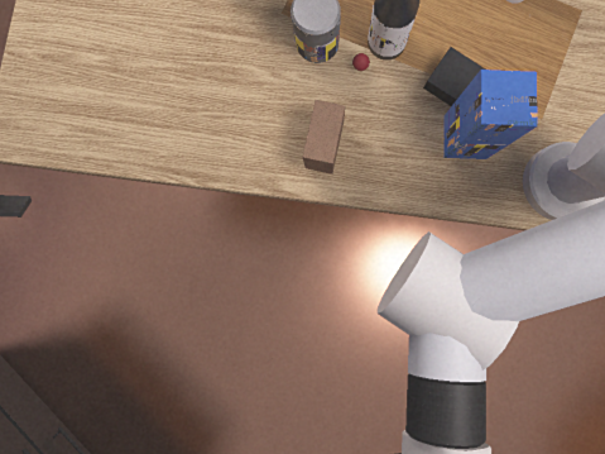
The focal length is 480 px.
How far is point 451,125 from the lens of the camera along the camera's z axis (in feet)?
2.360

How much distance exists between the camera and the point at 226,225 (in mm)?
1661

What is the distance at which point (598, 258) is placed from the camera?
0.360 metres

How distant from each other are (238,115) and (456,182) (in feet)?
1.243

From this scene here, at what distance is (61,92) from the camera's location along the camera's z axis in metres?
0.812

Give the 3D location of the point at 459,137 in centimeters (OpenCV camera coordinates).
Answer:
(22.9, -13.1, 67.3)

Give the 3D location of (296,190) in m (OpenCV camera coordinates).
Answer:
(-0.010, -0.060, 0.778)

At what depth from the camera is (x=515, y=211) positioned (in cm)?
75.4

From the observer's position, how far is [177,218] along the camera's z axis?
167.2cm

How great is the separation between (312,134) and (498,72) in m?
0.268

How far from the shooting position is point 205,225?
1665mm

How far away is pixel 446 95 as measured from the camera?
74.6cm

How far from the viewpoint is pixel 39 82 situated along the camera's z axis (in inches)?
32.09

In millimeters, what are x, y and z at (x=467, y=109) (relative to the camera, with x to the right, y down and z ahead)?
(228, -161, 630)
